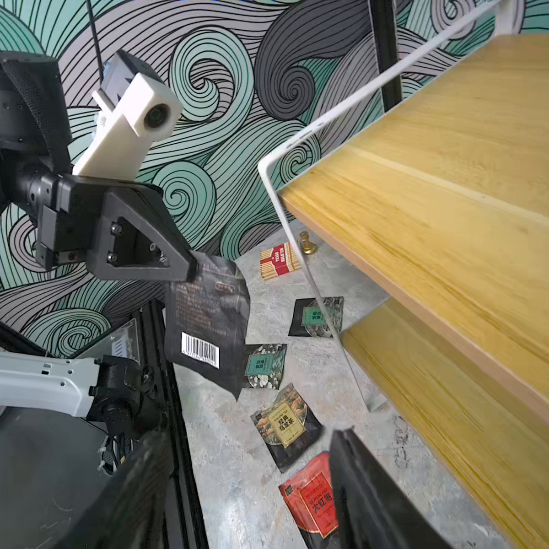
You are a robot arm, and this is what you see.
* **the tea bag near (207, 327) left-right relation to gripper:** left
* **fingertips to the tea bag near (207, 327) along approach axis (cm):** 11.9
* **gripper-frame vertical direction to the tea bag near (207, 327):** down
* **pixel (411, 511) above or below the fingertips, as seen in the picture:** below
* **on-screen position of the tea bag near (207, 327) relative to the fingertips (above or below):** above
